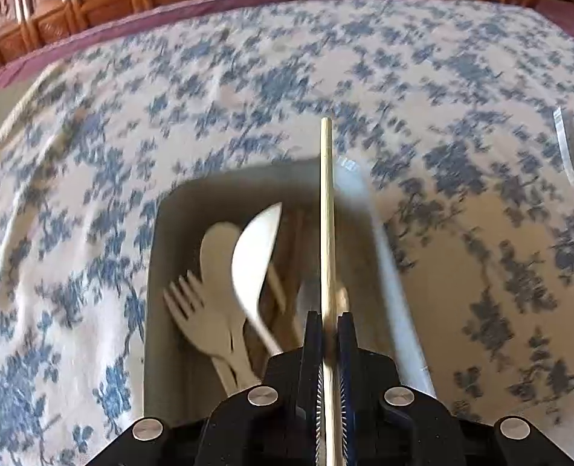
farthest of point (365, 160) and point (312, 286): point (365, 160)
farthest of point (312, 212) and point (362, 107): point (362, 107)
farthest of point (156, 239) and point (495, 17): point (495, 17)
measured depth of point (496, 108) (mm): 329
